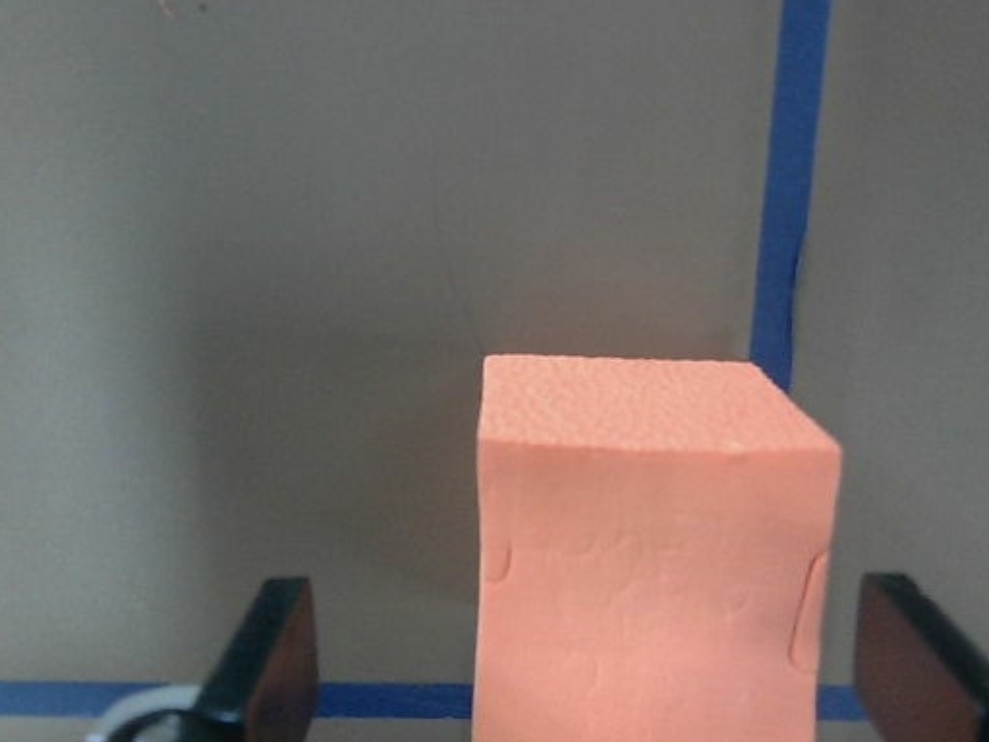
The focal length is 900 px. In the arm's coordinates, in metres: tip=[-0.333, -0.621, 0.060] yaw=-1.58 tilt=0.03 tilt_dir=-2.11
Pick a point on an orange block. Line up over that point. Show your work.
Orange block: at (659, 493)
Going straight down, the gripper lands at: (583, 599)
Error right in the picture ≈ 0.011 m
Error up in the picture ≈ 0.022 m
Picture right, in the arm's axes = (cos(yaw), sin(yaw)) = (cos(-1.58), sin(-1.58)) = (-0.009, -1.000)
Picture up, in the arm's axes = (-sin(yaw), cos(yaw)) = (1.000, -0.009)
Move = error right × picture right + error up × picture up = 0.011 × (-0.009, -1.000) + 0.022 × (1.000, -0.009) = (0.022, -0.011) m
New position = tip + move = (-0.333, -0.621) + (0.022, -0.011) = (-0.311, -0.632) m
Distance to move = √(0.022² + (-0.011)²) = 0.025 m
Lined up to begin with (within 0.02 m)? 0.025 ≥ 0.02, so no
